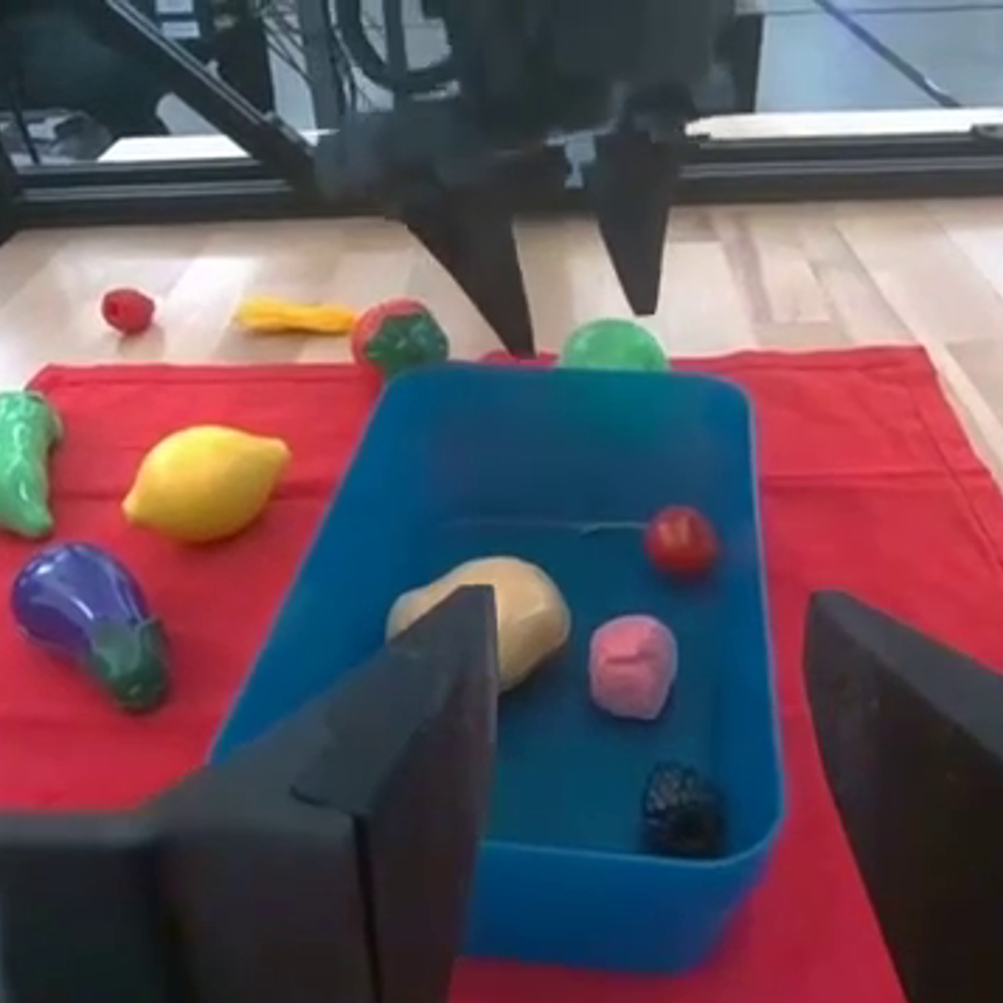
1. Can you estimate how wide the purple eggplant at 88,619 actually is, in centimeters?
around 3 centimeters
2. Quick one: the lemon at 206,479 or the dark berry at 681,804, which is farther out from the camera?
the lemon
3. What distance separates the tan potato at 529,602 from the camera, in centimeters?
around 28 centimeters
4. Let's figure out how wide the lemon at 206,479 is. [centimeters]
around 5 centimeters
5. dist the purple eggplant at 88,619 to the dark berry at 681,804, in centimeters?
around 20 centimeters
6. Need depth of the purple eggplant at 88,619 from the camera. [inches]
around 12 inches
